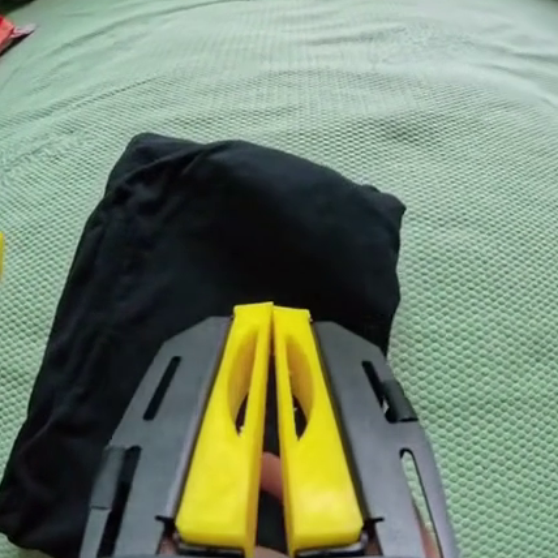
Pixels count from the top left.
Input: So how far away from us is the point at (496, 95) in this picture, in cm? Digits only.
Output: 48.3
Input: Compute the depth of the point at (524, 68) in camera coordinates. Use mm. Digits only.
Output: 561
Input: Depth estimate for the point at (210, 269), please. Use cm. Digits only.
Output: 31.5
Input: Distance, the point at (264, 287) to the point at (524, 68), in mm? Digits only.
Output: 705
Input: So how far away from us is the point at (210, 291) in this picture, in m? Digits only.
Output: 0.306
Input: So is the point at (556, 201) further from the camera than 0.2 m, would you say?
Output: Yes.
